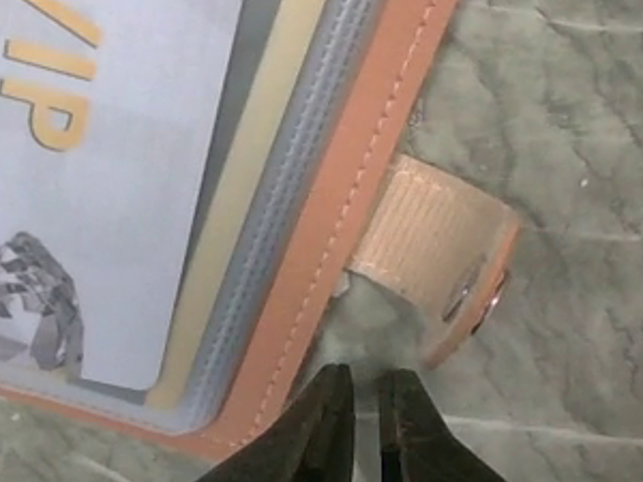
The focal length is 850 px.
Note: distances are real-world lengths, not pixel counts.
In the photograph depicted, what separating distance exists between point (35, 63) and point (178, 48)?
20 millimetres

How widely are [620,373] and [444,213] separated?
0.047 meters

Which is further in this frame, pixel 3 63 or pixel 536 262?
pixel 536 262

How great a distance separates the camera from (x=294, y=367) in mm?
147

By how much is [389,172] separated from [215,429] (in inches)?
2.16

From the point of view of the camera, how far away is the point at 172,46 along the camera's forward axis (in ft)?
0.397

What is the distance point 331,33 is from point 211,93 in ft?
0.063

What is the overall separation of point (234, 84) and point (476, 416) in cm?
7.6

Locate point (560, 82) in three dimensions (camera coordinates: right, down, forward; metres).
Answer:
(0.039, -0.025, 0.134)

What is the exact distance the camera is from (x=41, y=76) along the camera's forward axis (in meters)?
0.122

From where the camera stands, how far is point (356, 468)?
0.518 ft

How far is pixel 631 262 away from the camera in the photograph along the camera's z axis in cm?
14.4

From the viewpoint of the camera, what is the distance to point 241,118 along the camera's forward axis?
125 mm

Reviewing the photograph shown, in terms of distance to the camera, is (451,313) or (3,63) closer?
(3,63)

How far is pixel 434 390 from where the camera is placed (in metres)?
0.153

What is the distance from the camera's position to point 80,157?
126mm

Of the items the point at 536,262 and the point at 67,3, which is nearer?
the point at 67,3

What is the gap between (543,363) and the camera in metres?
0.151

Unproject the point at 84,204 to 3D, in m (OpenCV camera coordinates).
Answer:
(-0.035, -0.005, 0.128)

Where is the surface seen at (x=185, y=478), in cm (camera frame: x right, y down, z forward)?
(-2.5, 4.5, 15.8)

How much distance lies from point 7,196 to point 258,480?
62 mm
